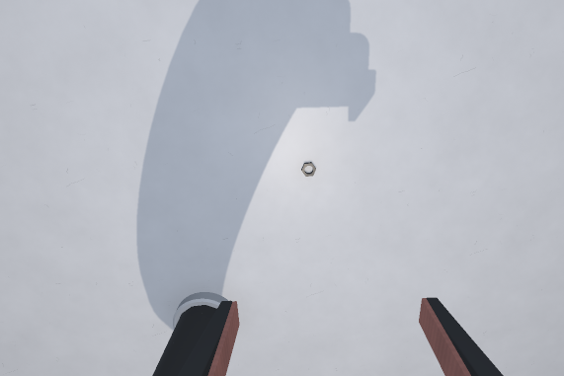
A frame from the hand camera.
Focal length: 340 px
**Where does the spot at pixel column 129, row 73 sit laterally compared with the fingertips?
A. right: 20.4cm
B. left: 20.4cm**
B.

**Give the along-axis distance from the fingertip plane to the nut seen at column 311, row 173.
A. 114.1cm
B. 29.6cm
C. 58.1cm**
B.

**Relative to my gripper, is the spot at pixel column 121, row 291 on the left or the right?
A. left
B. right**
A.

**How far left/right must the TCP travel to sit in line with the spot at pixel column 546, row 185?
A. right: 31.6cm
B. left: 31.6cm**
A.

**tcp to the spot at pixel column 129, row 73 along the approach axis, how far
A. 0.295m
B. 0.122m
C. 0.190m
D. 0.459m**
A.

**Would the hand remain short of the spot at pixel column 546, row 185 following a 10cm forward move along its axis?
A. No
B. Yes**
B.

